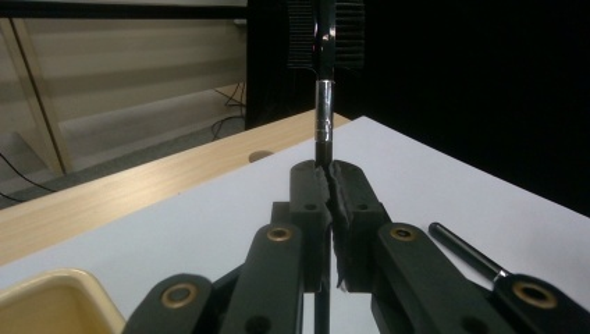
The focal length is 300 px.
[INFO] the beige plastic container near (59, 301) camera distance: 0.13 m.
